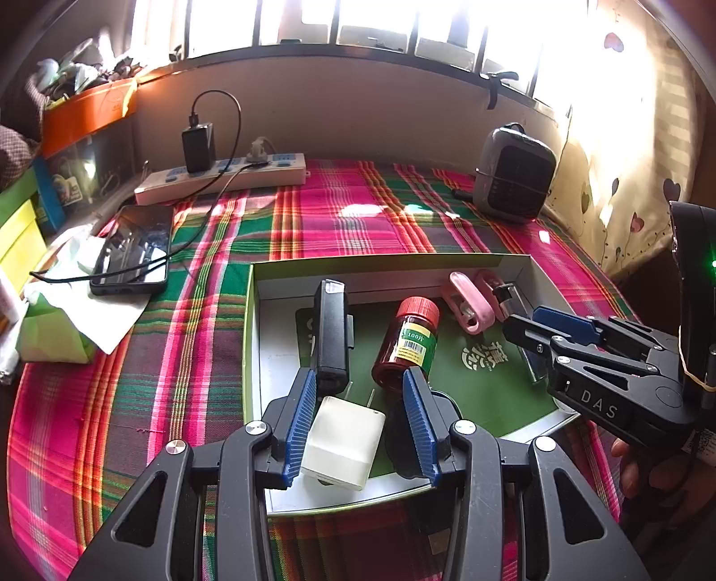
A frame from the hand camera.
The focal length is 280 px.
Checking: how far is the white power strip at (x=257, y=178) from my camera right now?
32 centimeters
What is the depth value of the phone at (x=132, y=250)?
19 centimeters
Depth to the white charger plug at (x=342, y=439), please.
11 centimeters
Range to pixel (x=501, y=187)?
32 centimeters
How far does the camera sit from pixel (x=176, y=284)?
20 centimeters
